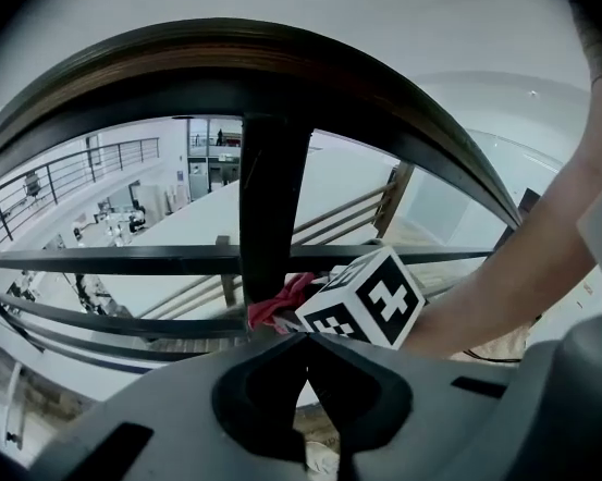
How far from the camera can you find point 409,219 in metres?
3.666

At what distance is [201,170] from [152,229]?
6566 millimetres

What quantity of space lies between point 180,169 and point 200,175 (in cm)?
97.5

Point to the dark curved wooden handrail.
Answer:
[284,68]

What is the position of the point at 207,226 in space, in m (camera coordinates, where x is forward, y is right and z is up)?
(1.730, -1.059, 0.163)

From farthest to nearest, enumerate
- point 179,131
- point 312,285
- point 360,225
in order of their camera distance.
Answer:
point 179,131, point 360,225, point 312,285

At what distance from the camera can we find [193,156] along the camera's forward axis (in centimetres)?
623.7

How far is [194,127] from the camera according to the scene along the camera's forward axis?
222.72 inches

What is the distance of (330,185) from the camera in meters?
1.819

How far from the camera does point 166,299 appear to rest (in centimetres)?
207.8

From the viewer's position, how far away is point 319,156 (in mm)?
1635

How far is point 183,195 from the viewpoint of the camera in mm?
6572

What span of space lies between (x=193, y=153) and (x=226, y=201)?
6.986m

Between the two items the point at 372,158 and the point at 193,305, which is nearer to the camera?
the point at 372,158

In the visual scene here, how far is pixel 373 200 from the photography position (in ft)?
6.713

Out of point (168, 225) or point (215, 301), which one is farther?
point (215, 301)

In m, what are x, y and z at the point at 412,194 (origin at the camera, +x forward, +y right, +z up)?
(3.424, 2.634, 1.140)

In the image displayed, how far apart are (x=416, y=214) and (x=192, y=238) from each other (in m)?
4.456
